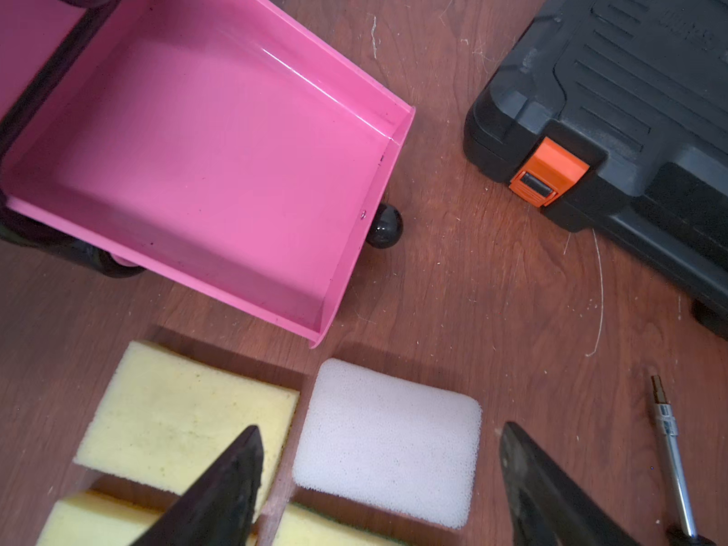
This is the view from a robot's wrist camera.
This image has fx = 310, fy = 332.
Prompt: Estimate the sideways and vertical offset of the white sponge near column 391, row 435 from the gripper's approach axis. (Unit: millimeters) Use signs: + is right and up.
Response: 4, -90

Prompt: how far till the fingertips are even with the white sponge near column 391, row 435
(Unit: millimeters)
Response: 70

